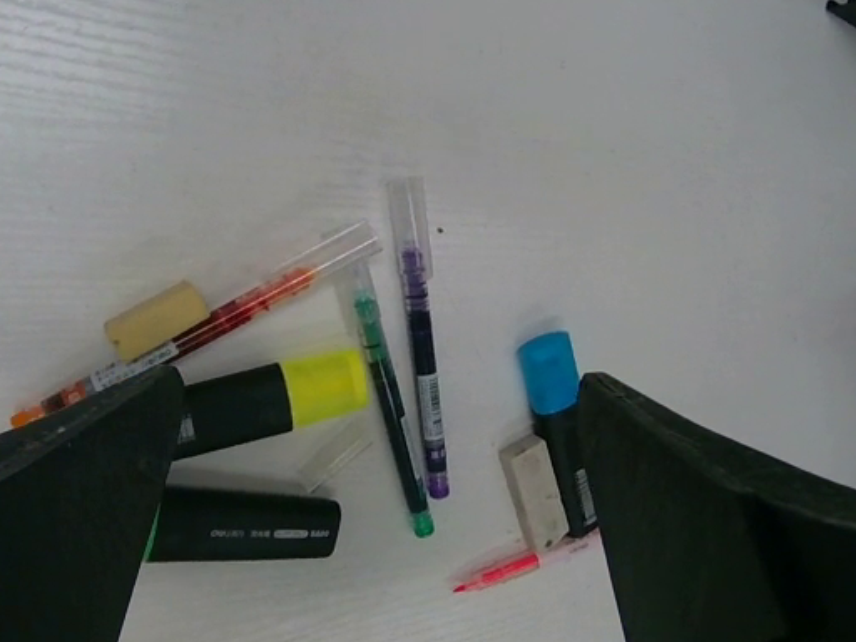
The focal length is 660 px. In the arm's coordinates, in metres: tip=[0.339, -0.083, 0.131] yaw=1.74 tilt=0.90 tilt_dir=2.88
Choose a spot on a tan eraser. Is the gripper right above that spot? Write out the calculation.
Tan eraser: at (169, 313)
Where the gripper would land: (249, 329)
Error right in the picture ~ -0.032 m
Error up in the picture ~ 0.009 m
Picture right, in the arm's axes = (cos(yaw), sin(yaw)) = (cos(1.74), sin(1.74)) = (-0.168, 0.986)
Picture up, in the arm's axes = (-sin(yaw), cos(yaw)) = (-0.986, -0.168)
Move = error right * picture right + error up * picture up = -0.032 * (-0.168, 0.986) + 0.009 * (-0.986, -0.168) = (-0.003, -0.033) m
New position = tip + move = (0.339, -0.083) + (-0.003, -0.033) = (0.336, -0.116) m
Distance to move = sqrt((-0.003)**2 + (-0.033)**2) = 0.033 m
Lined up (within 0.02 m)? 0.033 >= 0.02, so no
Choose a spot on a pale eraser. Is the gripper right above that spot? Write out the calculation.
Pale eraser: at (527, 460)
Where the gripper would land: (249, 329)
Error right in the picture ~ 0.125 m
Error up in the picture ~ -0.067 m
Picture right, in the arm's axes = (cos(yaw), sin(yaw)) = (cos(1.74), sin(1.74)) = (-0.168, 0.986)
Picture up, in the arm's axes = (-sin(yaw), cos(yaw)) = (-0.986, -0.168)
Move = error right * picture right + error up * picture up = 0.125 * (-0.168, 0.986) + (-0.067) * (-0.986, -0.168) = (0.045, 0.135) m
New position = tip + move = (0.339, -0.083) + (0.045, 0.135) = (0.384, 0.052) m
Distance to move = sqrt(0.045**2 + 0.135**2) = 0.142 m
Lined up (within 0.02 m)? 0.142 >= 0.02, so no
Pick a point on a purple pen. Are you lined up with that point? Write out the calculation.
Purple pen: at (408, 189)
Where the gripper would land: (249, 329)
Error right in the picture ~ 0.065 m
Error up in the picture ~ 0.055 m
Picture right, in the arm's axes = (cos(yaw), sin(yaw)) = (cos(1.74), sin(1.74)) = (-0.168, 0.986)
Picture up, in the arm's axes = (-sin(yaw), cos(yaw)) = (-0.986, -0.168)
Move = error right * picture right + error up * picture up = 0.065 * (-0.168, 0.986) + 0.055 * (-0.986, -0.168) = (-0.065, 0.055) m
New position = tip + move = (0.339, -0.083) + (-0.065, 0.055) = (0.274, -0.028) m
Distance to move = sqrt((-0.065)**2 + 0.055**2) = 0.085 m
Lined up (within 0.02 m)? 0.085 >= 0.02, so no
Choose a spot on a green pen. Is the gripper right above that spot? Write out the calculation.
Green pen: at (363, 296)
Where the gripper would land: (249, 329)
Error right in the picture ~ 0.044 m
Error up in the picture ~ 0.011 m
Picture right, in the arm's axes = (cos(yaw), sin(yaw)) = (cos(1.74), sin(1.74)) = (-0.168, 0.986)
Picture up, in the arm's axes = (-sin(yaw), cos(yaw)) = (-0.986, -0.168)
Move = error right * picture right + error up * picture up = 0.044 * (-0.168, 0.986) + 0.011 * (-0.986, -0.168) = (-0.018, 0.042) m
New position = tip + move = (0.339, -0.083) + (-0.018, 0.042) = (0.321, -0.041) m
Distance to move = sqrt((-0.018)**2 + 0.042**2) = 0.046 m
Lined up (within 0.02 m)? 0.046 >= 0.02, so no
